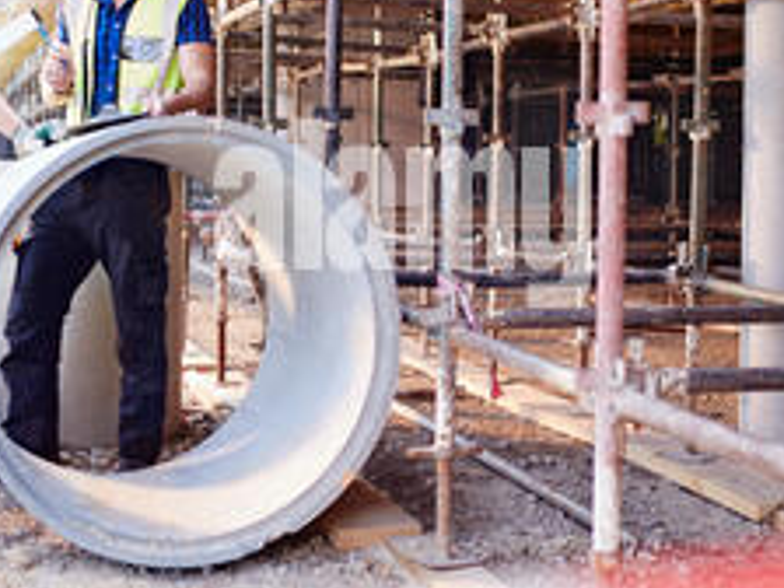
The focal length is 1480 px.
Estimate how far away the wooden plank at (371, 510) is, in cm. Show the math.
Opposite edges: (355, 479), (420, 536)
Physical size ≈ 29.4 cm
Size in pixels = √((420 − 355)² + (536 − 479)²) = 86 px
Distance = focal length × physical size ÷ size in pixels = 1480 × 29.4 ÷ 86 = 506.0 cm
